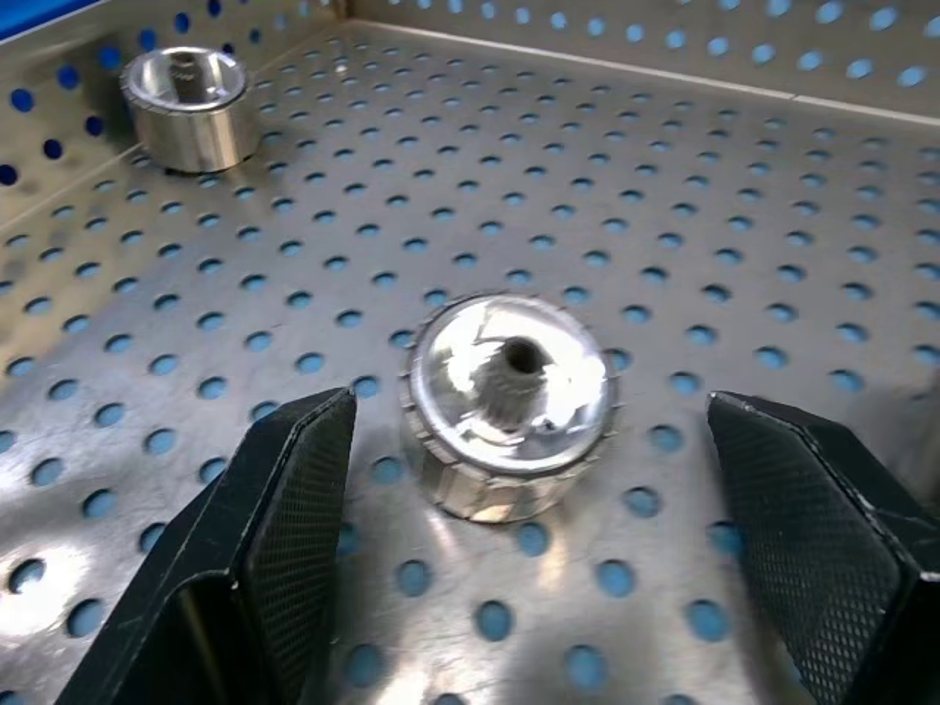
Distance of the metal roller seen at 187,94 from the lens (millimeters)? 169 mm
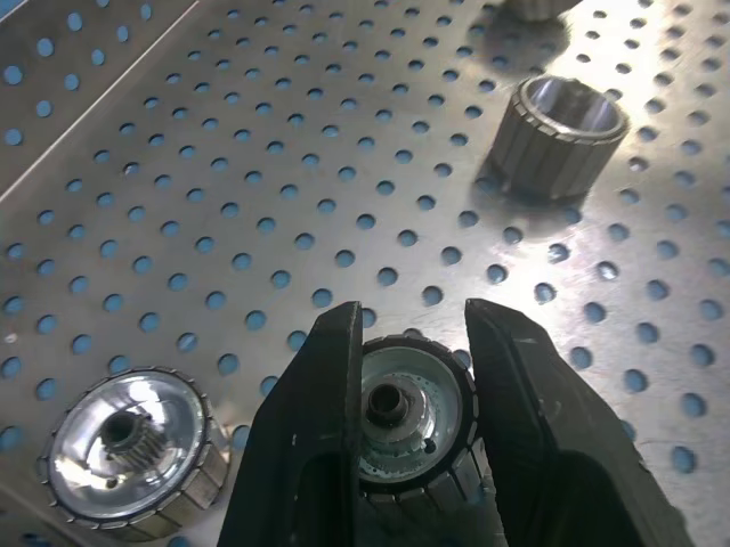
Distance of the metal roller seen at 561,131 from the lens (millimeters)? 127 mm
